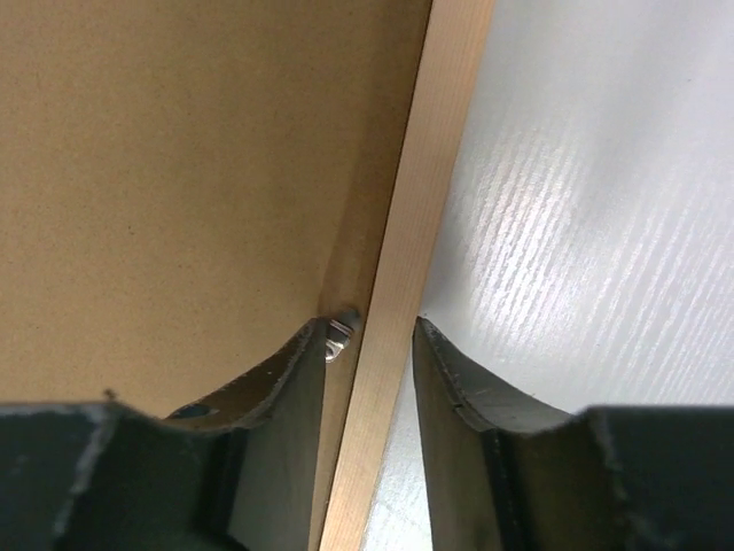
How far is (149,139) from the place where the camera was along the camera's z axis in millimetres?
142

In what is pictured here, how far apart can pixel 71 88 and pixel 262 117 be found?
0.061 m

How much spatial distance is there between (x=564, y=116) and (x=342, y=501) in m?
0.158

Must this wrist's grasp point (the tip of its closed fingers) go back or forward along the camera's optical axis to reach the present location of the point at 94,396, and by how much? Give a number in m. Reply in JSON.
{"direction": "forward", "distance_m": 0.030}

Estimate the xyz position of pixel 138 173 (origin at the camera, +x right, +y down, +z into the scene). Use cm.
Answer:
(-7.5, -3.1, 14.6)

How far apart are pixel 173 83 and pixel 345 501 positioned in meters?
0.160

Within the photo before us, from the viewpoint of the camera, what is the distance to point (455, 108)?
131 mm

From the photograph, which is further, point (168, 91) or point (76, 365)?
point (76, 365)

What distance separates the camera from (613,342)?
15.1 centimetres

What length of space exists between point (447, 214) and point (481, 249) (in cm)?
1.6

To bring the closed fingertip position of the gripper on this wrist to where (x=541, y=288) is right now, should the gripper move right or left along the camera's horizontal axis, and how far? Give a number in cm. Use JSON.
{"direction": "right", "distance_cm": 5.7}

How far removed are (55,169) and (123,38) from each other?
0.161 ft

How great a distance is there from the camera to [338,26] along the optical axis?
12.7 cm

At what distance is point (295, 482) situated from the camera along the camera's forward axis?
9.2cm

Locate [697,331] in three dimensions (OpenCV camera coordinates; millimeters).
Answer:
(107, 20, 147)

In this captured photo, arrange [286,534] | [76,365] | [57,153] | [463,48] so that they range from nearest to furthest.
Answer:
[286,534]
[463,48]
[57,153]
[76,365]

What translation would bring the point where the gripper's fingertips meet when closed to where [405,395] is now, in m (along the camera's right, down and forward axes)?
(0.014, 0.029, 0.014)

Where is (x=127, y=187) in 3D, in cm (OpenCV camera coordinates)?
(-8.0, -2.7, 14.8)

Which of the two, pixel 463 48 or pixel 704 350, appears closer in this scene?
pixel 463 48

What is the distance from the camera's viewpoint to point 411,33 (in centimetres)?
12.6

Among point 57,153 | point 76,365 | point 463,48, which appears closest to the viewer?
point 463,48

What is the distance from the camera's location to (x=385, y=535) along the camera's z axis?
185 mm

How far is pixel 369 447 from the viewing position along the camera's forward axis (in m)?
0.167

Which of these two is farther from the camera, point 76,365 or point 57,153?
point 76,365

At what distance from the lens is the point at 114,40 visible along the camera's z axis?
0.442 ft

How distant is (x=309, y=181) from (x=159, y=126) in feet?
0.162

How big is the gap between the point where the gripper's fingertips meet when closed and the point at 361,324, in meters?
0.005
